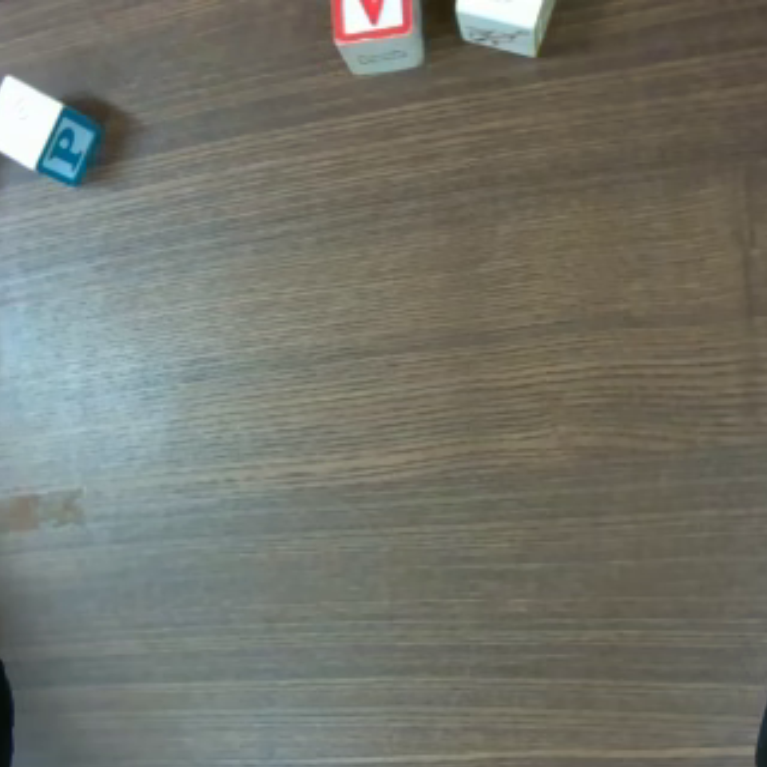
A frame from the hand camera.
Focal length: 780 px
[request] Estimate how far the cube at (34, 130) sits to the left or right of the gripper tips. No need to be exact.
[reply] 146 mm left
[request] Given the gripper's current pointing direction, how far ahead of the fingertips is the cube at (34, 130)? No need to be exact.
[reply] 267 mm
[request] What vertical correction in the tool frame aligns the tool tip with the cube at (34, 130)? No need to be exact.
[reply] 51 mm up
